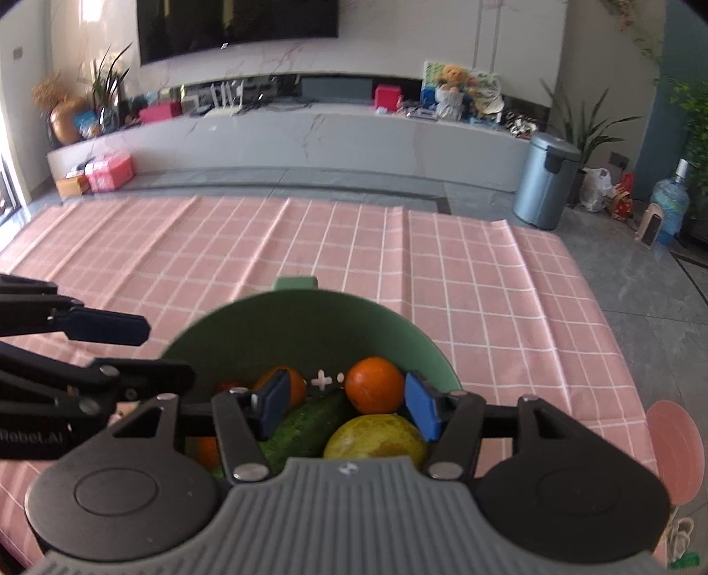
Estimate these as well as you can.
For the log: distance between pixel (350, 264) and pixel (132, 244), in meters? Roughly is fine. 0.33 m
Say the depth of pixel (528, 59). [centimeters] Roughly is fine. 122 cm
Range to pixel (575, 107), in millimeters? 1320 mm
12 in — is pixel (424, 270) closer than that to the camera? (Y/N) N
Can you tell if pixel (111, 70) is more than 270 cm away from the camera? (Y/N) N
